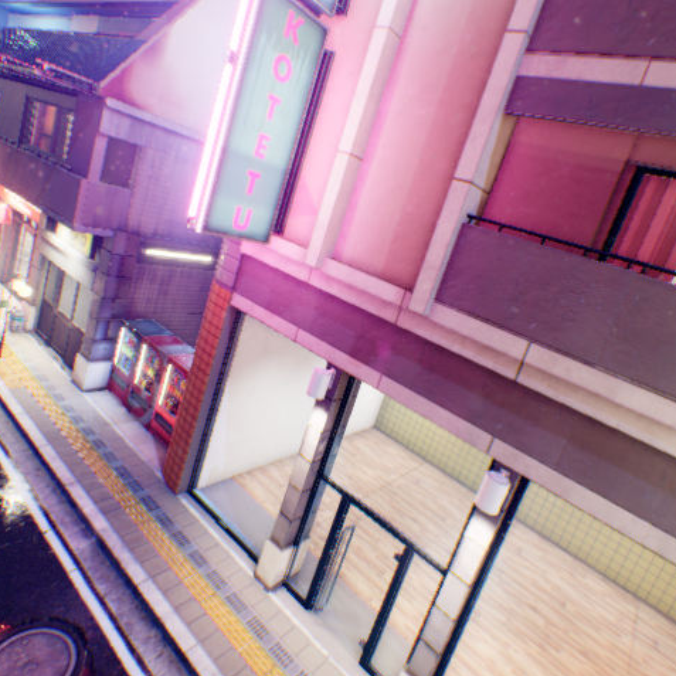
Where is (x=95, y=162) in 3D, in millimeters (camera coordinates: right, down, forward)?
(-5512, -4037, 10180)

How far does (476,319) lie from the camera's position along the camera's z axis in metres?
5.60

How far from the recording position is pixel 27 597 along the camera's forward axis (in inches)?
280

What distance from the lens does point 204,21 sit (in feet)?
34.5

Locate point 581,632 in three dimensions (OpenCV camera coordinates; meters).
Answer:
(5.01, 5.99, 9.66)

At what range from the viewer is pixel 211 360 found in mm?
8922

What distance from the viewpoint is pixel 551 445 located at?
5.35m

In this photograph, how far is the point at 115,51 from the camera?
10717 millimetres

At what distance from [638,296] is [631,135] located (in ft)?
8.22

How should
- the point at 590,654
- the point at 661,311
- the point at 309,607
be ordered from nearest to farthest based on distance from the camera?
the point at 661,311, the point at 309,607, the point at 590,654

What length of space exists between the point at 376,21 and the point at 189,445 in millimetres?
8213

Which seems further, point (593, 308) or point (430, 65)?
point (430, 65)

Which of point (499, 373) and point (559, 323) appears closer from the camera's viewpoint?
point (559, 323)

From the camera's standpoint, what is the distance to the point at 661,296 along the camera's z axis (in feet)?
14.6

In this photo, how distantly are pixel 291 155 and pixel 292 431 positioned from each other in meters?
7.41

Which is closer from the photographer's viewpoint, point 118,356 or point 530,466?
point 530,466

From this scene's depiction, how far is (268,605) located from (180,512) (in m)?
2.59

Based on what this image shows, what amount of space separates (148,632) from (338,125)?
824 centimetres

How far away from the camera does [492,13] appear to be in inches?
214

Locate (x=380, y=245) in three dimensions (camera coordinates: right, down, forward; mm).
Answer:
(635, -1374, 6574)

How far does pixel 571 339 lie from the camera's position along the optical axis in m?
4.97

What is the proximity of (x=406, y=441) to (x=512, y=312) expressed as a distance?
10289 mm

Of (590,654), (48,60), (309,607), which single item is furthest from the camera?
(48,60)
